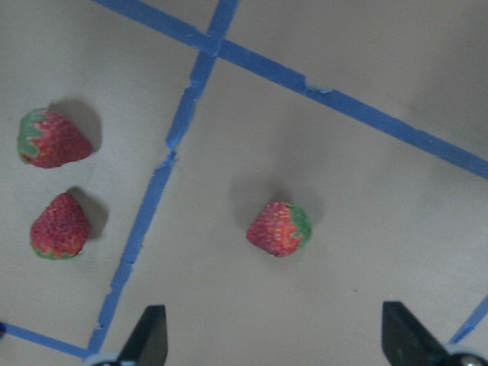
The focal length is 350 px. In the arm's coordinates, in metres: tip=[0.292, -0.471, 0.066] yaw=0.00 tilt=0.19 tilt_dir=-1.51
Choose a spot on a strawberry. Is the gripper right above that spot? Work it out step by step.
Strawberry: at (280, 230)
Spot straight below the gripper: (263, 240)
Offset right in the image ~ 0.008 m
Offset up in the image ~ 0.020 m
Image right, in the arm's axes = (cos(yaw), sin(yaw)) = (cos(0.00), sin(0.00)) = (1.000, 0.000)
Image up, in the arm's axes = (-sin(yaw), cos(yaw)) = (0.000, 1.000)
Move = offset right * image right + offset up * image up = 0.008 * (1.000, 0.000) + 0.020 * (0.000, 1.000) = (0.008, 0.020) m
New position = tip + move = (0.292, -0.471) + (0.008, 0.020) = (0.300, -0.451) m
Length of the move = sqrt(0.008**2 + 0.020**2) = 0.022 m
Lined up (within 0.02 m)? 0.022 >= 0.02, so no
